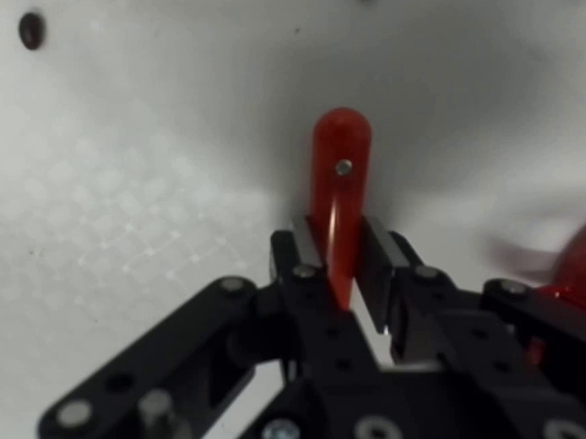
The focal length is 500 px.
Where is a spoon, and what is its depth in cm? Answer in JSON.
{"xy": [342, 145], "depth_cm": 15.1}
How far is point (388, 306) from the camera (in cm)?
13.7
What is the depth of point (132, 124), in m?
0.162
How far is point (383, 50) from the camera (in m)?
0.155
